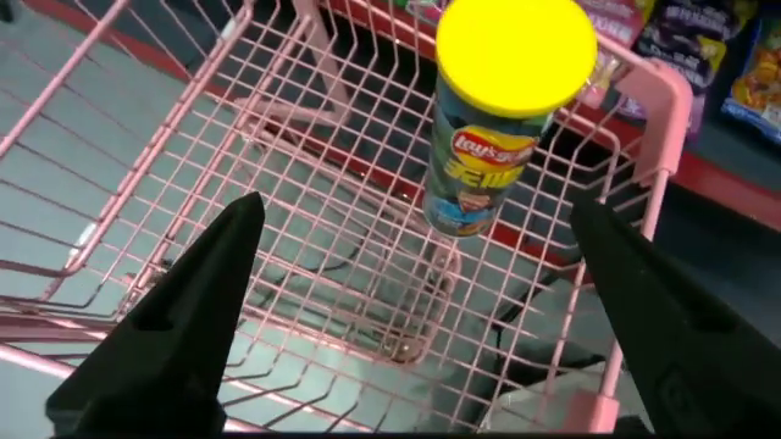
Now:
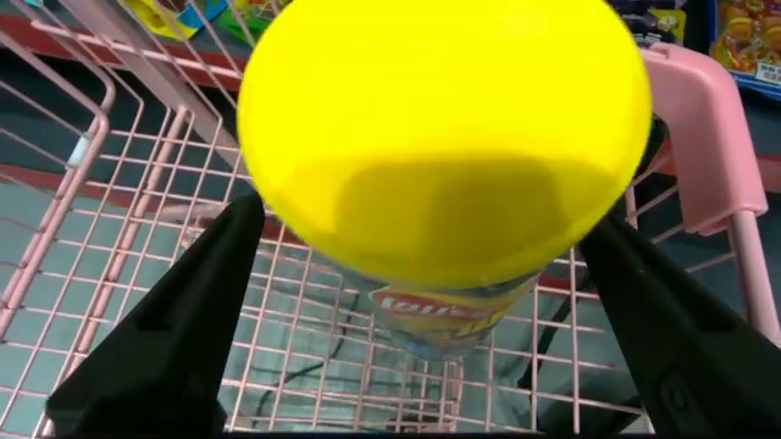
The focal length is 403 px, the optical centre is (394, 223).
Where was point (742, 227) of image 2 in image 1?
[659, 180]
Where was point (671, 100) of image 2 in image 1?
[654, 100]
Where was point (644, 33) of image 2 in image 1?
[686, 55]
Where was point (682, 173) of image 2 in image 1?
[643, 147]
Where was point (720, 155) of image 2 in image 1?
[665, 138]
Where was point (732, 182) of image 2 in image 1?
[664, 154]
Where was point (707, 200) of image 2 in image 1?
[648, 163]
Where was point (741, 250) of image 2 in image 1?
[653, 192]
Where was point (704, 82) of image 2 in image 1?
[674, 92]
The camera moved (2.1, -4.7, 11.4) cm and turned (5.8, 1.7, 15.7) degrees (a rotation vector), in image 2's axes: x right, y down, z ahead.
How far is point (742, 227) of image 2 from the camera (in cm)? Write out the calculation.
In image 1: (659, 180)
Lens distortion: small
With the camera's turn undone = (659, 180) rotated by (-5.8, -1.7, -15.7) degrees = (624, 155)
Shift in x = 624 - 742 = -118 px
Pixels from centre = 624 - 394 = 230 px
Depth = (focal length * move right - pixels from centre * move ahead) / shift = (403 * 2.1 - 230 * 11.4) / (-118) = (846.3 - 2622) / (-118) = -1775.7 / (-118) = 15.0 cm
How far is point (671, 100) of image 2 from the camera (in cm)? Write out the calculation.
In image 1: (654, 100)
Lens distortion: small
With the camera's turn undone = (654, 100) rotated by (-5.8, -1.7, -15.7) degrees = (594, 84)
Shift in x = 594 - 671 = -77 px
Pixels from centre = 594 - 394 = 200 px
Depth = (focal length * move right - pixels from centre * move ahead) / shift = (403 * 2.1 - 200 * 11.4) / (-77) = (846.3 - 2280) / (-77) = -1433.7 / (-77) = 18.6 cm
